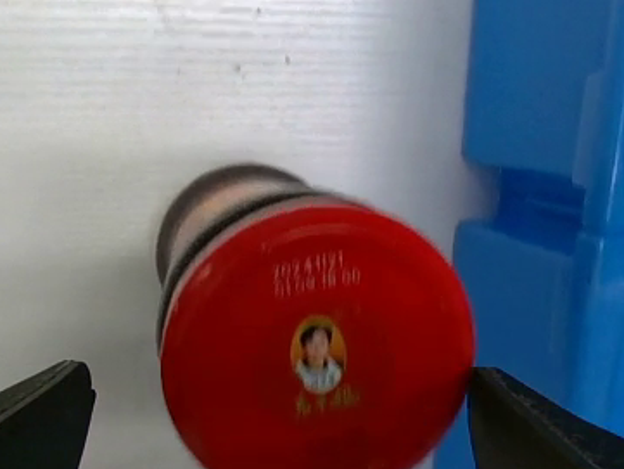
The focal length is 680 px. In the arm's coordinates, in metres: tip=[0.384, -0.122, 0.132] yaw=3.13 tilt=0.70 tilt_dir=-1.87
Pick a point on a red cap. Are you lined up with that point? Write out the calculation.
Red cap: at (318, 348)
Where the gripper would land, going straight down: (275, 380)
Gap right in the image ≈ 0.005 m
Gap up in the image ≈ 0.012 m
Image right, in the arm's axes = (cos(yaw), sin(yaw)) = (cos(3.13), sin(3.13)) = (-1.000, 0.012)
Image up, in the arm's axes = (-sin(yaw), cos(yaw)) = (-0.012, -1.000)
Move = gap right × image right + gap up × image up = 0.005 × (-1.000, 0.012) + 0.012 × (-0.012, -1.000) = (-0.005, -0.012) m
Target = tip + move = (0.384, -0.122) + (-0.005, -0.012) = (0.379, -0.134) m
Length of the move = √((-0.005)² + (-0.012)²) = 0.013 m
Lined up (within 0.02 m)? 0.013 < 0.02, so yes
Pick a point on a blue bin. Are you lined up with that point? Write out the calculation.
Blue bin: at (617, 111)
Where the gripper would land, going straight down: (275, 380)
Gap right in the image ≈ 0.084 m
Gap up in the image ≈ 0.059 m
Image right, in the arm's axes = (cos(yaw), sin(yaw)) = (cos(3.13), sin(3.13)) = (-1.000, 0.012)
Image up, in the arm's axes = (-sin(yaw), cos(yaw)) = (-0.012, -1.000)
Move = gap right × image right + gap up × image up = 0.084 × (-1.000, 0.012) + 0.059 × (-0.012, -1.000) = (-0.085, -0.058) m
Target = tip + move = (0.384, -0.122) + (-0.085, -0.058) = (0.299, -0.180) m
Length of the move = √((-0.085)² + (-0.058)²) = 0.103 m
Lined up (within 0.02 m)? 0.103 ≥ 0.02, so no
